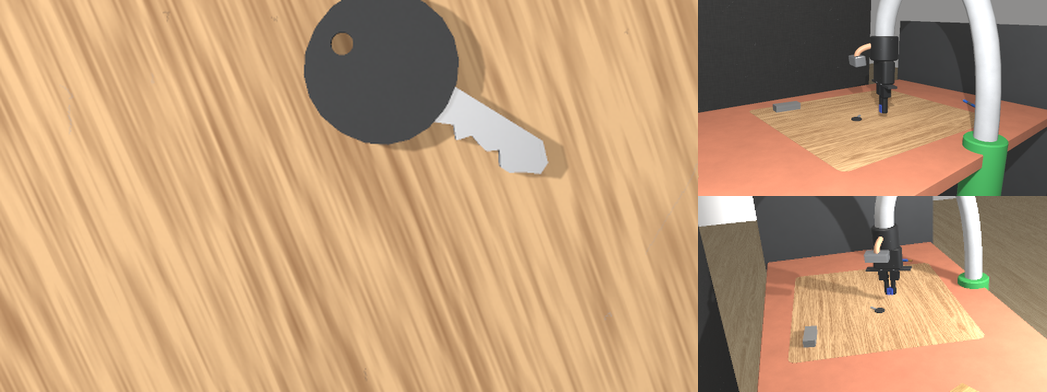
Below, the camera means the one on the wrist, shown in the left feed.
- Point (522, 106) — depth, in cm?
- About 13.7cm.
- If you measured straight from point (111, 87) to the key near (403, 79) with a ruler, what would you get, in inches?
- Looks like 2.1in.
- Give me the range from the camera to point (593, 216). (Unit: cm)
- Estimated at 14.0cm.
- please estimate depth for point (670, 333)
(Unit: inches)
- 5.6in, roughly.
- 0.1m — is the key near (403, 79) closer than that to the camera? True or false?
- False.
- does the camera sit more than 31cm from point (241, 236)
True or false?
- False.
